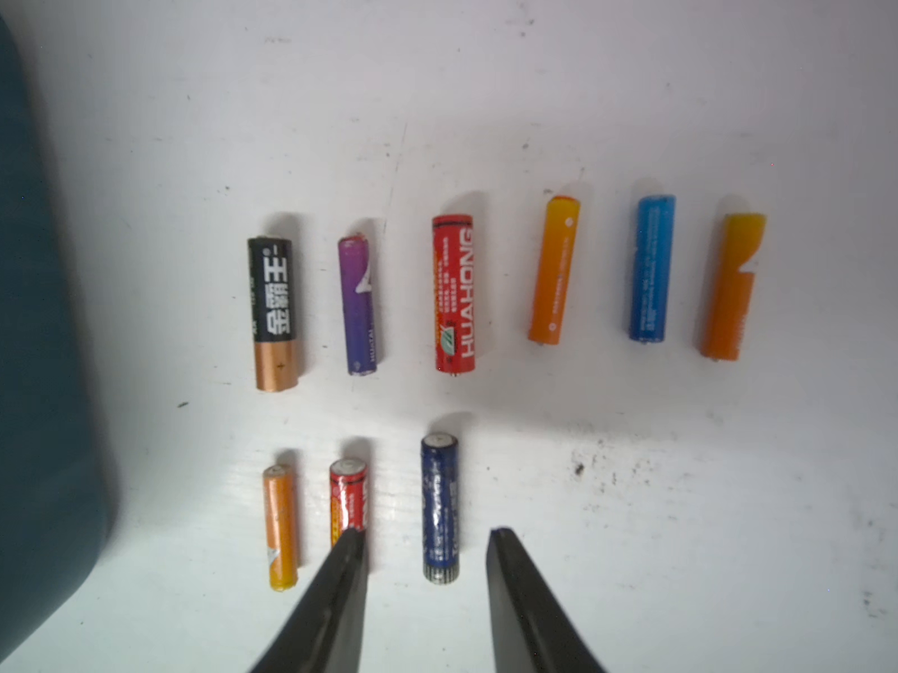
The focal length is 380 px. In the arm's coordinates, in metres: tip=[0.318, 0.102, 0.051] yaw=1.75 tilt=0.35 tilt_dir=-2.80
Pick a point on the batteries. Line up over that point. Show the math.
Batteries: pixel (452, 295)
Spot straight below the gripper: (425, 484)
Error right in the picture ≈ 0.009 m
Error up in the picture ≈ 0.059 m
Picture right, in the arm's axes = (cos(yaw), sin(yaw)) = (cos(1.75), sin(1.75)) = (-0.178, 0.984)
Picture up, in the arm's axes = (-sin(yaw), cos(yaw)) = (-0.984, -0.178)
Move = error right × picture right + error up × picture up = 0.009 × (-0.178, 0.984) + 0.059 × (-0.984, -0.178) = (-0.060, -0.002) m
New position = tip + move = (0.318, 0.102) + (-0.060, -0.002) = (0.258, 0.100) m
Length of the move = √((-0.060)² + (-0.002)²) = 0.060 m
Lined up to begin with (within 0.02 m)? 0.060 ≥ 0.02, so no
